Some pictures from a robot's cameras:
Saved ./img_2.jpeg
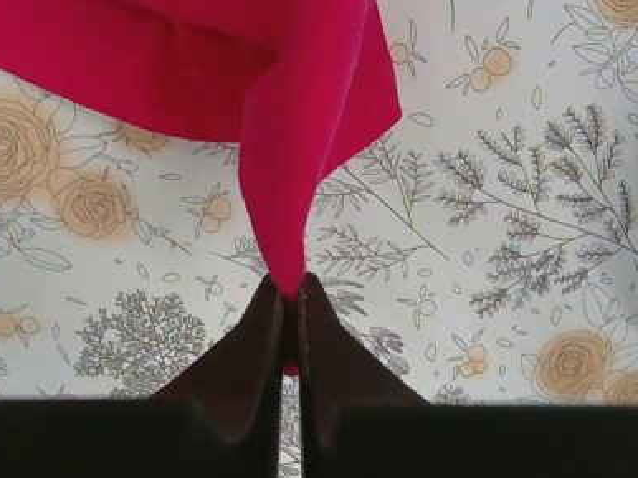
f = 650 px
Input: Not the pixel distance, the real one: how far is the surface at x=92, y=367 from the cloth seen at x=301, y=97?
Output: 7.4 inches
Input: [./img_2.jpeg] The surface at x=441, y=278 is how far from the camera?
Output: 11.8 inches
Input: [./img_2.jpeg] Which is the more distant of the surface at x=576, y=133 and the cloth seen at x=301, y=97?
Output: the surface at x=576, y=133
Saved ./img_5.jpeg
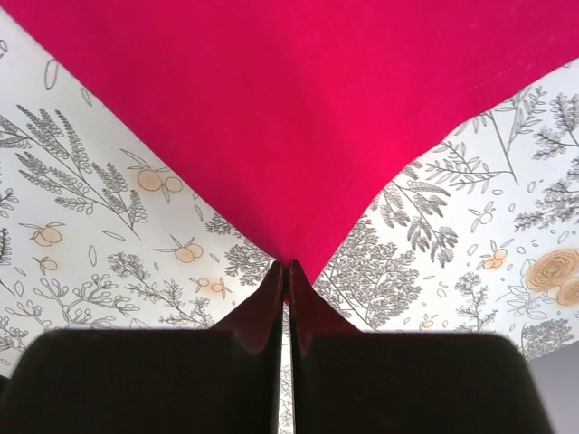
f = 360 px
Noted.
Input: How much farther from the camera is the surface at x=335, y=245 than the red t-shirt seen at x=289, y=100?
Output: 2.1 inches
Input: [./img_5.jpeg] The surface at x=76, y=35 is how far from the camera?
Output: 5.1 inches
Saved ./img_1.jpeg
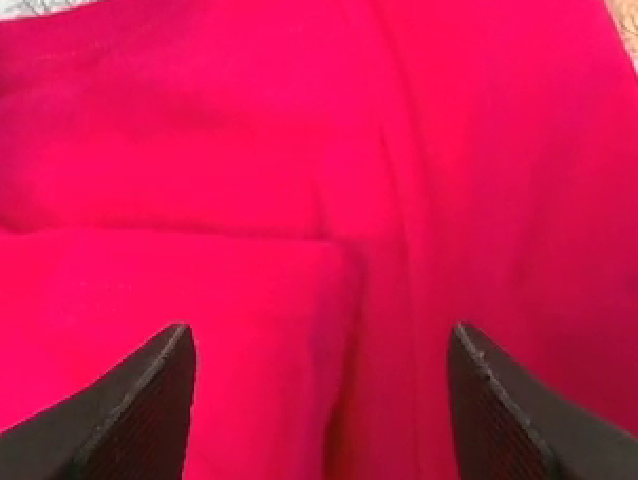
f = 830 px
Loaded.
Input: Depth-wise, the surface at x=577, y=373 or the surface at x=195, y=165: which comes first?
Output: the surface at x=577, y=373
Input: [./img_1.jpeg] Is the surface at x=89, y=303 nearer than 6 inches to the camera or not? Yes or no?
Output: no
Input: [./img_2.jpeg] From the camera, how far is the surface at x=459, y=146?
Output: 11.0 inches
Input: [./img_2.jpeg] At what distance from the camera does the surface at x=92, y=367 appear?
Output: 11.4 inches
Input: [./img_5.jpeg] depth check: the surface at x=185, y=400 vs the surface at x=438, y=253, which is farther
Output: the surface at x=438, y=253
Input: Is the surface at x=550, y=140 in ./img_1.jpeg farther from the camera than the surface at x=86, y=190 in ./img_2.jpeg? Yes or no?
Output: no
